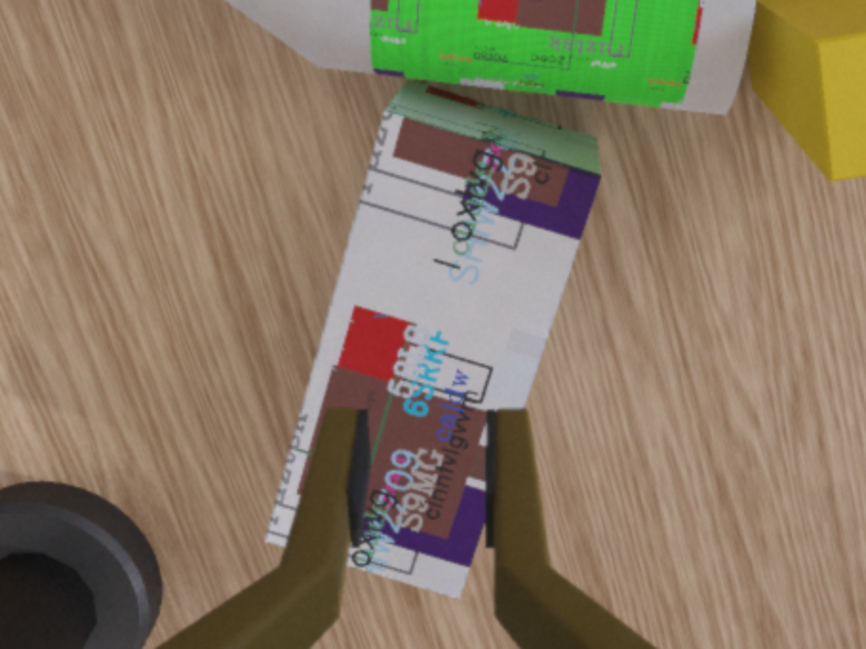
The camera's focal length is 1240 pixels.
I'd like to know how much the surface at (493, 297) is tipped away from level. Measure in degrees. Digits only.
0
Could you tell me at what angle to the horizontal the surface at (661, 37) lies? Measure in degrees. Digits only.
13
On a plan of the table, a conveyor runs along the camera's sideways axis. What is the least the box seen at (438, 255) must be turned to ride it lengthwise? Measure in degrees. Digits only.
74
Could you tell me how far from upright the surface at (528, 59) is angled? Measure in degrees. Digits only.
54
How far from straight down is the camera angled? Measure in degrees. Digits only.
21
